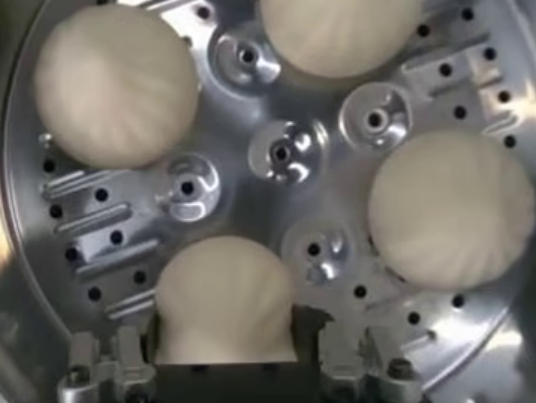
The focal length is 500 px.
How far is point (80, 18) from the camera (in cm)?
20.4
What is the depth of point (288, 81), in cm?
24.0
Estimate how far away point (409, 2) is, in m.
0.202
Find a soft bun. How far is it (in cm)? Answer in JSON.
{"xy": [225, 301], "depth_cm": 22.6}
